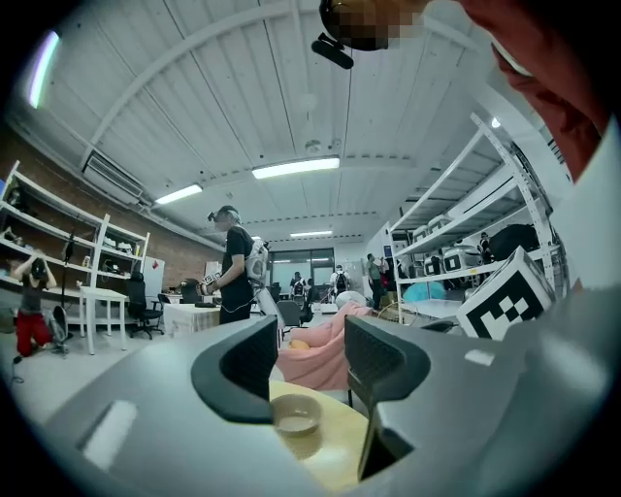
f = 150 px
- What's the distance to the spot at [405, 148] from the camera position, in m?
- It's 1.753 m away.
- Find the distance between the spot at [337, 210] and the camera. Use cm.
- Maybe 370.8 cm.
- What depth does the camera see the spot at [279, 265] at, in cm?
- I'd estimate 544.3 cm.
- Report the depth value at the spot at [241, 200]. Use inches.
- The depth is 119.7 in.
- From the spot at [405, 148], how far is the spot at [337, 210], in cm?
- 216.8 cm
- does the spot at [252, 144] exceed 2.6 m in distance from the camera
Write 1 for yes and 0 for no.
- 0
